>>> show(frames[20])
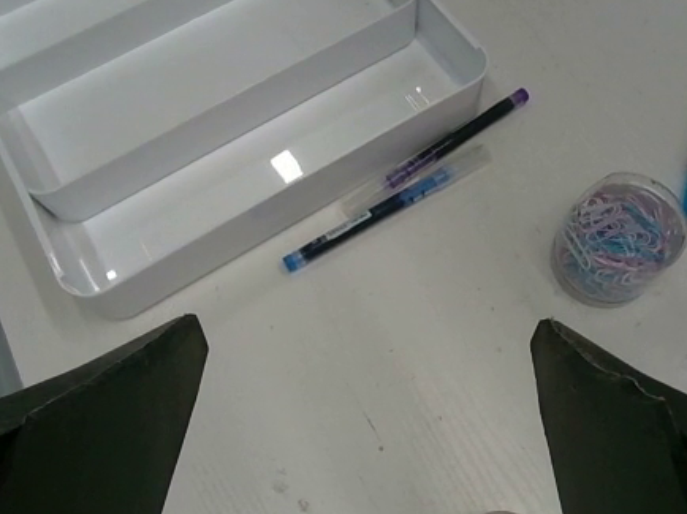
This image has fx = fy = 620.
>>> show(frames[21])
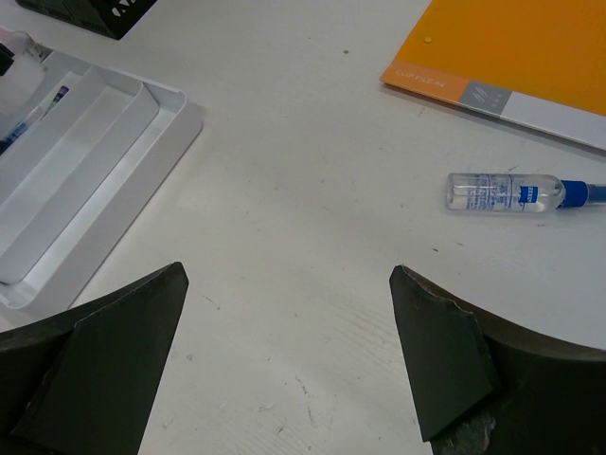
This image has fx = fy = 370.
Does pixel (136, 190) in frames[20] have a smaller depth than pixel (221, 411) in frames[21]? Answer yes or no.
No

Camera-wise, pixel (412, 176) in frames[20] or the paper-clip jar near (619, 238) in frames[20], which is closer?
The paper-clip jar near (619, 238) in frames[20]

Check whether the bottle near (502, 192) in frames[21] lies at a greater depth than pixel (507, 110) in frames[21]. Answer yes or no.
No

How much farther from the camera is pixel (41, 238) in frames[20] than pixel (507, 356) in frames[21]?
26.9 centimetres

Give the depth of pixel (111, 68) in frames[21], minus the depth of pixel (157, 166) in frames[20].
6.2 centimetres

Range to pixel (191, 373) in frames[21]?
~31.9 centimetres

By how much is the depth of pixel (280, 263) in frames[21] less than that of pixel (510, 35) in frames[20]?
7.4 centimetres

